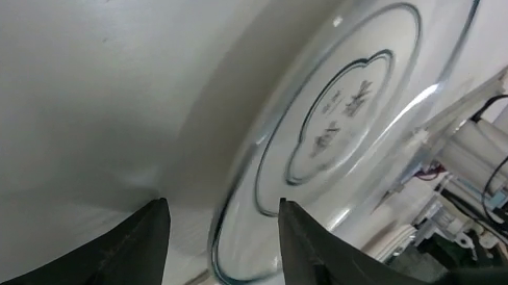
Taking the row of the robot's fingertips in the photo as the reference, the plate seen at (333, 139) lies above it.
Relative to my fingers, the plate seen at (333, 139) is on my right.
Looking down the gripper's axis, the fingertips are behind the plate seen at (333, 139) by 6.2 cm.
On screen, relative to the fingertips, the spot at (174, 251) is lower.
